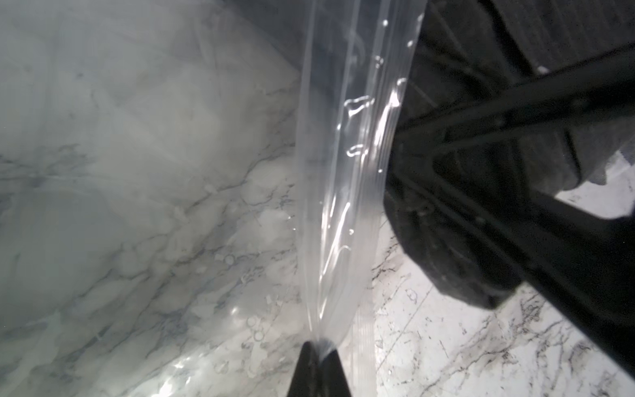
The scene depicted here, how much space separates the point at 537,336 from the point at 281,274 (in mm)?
191

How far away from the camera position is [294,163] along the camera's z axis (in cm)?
15.2

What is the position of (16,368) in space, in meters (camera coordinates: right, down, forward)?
(-0.126, 0.066, 0.110)

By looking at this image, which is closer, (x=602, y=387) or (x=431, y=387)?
(x=431, y=387)

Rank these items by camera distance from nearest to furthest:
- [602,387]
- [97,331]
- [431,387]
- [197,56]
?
[97,331] → [197,56] → [431,387] → [602,387]

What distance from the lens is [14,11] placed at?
121mm

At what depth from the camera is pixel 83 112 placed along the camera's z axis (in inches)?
4.93

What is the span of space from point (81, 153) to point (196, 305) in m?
0.085

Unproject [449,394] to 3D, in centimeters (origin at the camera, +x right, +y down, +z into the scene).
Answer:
(8.2, 11.5, 17.0)

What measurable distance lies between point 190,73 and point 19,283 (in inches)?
4.55

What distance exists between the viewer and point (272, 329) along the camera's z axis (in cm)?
14.1

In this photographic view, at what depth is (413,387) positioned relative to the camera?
163 millimetres

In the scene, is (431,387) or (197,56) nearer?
(197,56)

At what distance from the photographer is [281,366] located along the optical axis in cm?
14.1

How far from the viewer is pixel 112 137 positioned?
5.03 inches

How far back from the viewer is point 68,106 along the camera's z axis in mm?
124

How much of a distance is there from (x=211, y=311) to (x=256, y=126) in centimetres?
9.3

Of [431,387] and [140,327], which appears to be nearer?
[140,327]

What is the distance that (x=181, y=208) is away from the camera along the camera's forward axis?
13.4 centimetres

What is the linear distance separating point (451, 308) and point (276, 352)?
4.44 inches

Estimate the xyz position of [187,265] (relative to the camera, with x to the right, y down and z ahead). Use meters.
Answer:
(-0.064, 0.031, 0.133)

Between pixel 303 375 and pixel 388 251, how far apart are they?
0.102m

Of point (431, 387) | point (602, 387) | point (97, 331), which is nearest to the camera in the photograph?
point (97, 331)
